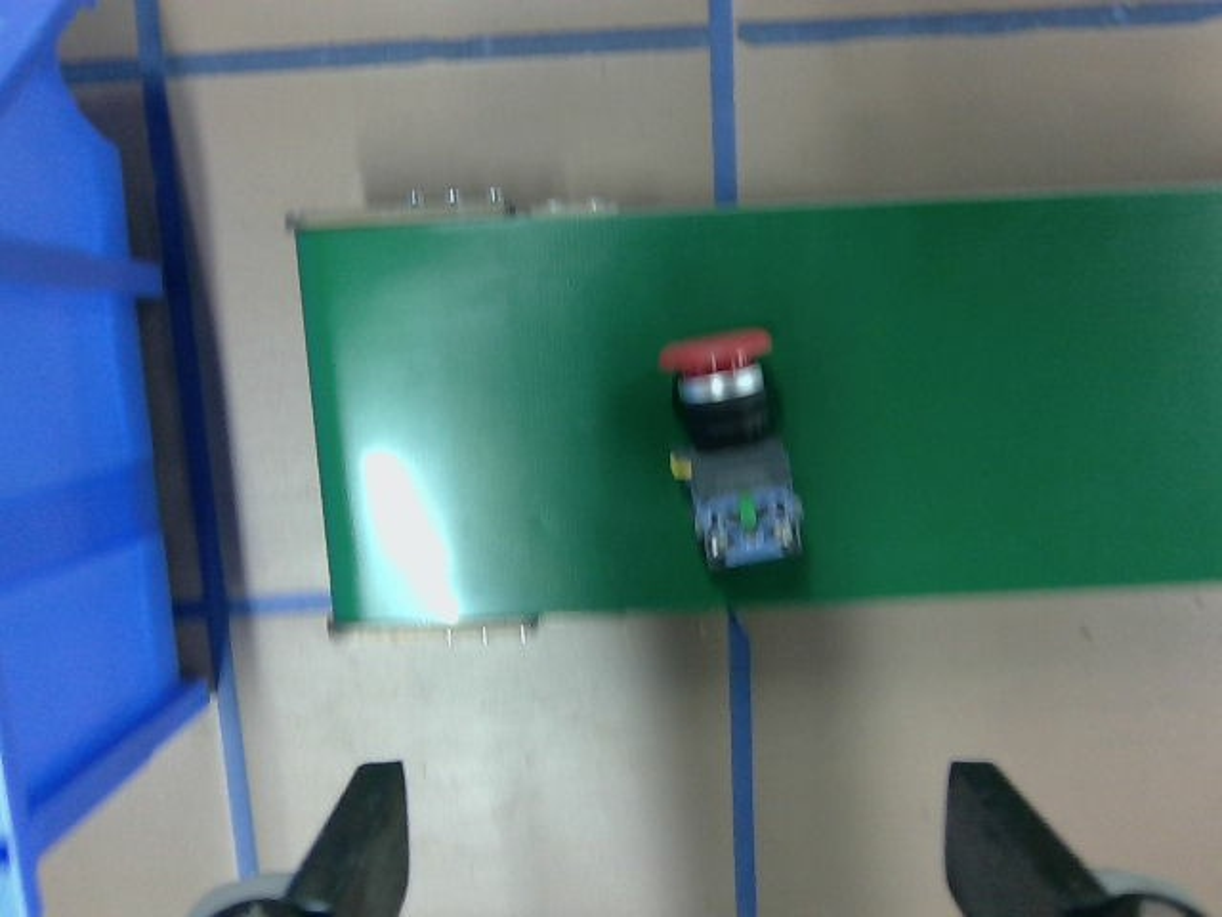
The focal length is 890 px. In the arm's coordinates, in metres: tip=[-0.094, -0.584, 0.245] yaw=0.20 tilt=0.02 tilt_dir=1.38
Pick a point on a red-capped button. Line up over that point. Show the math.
Red-capped button: at (736, 348)
Going straight down, the gripper lands at: (649, 569)
Gap right in the image ≈ 0.032 m
Gap up in the image ≈ 0.082 m
Image right, in the arm's axes = (cos(yaw), sin(yaw)) = (cos(0.20), sin(0.20)) = (0.980, 0.199)
Image up, in the arm's axes = (-sin(yaw), cos(yaw)) = (-0.199, 0.980)
Move = gap right * image right + gap up * image up = 0.032 * (0.980, 0.199) + 0.082 * (-0.199, 0.980) = (0.015, 0.087) m
Target = tip + move = (-0.094, -0.584) + (0.015, 0.087) = (-0.079, -0.497) m
Length of the move = sqrt(0.015^2 + 0.087^2) = 0.088 m
Already lined up (within 0.02 m)? 0.088 >= 0.02, so no
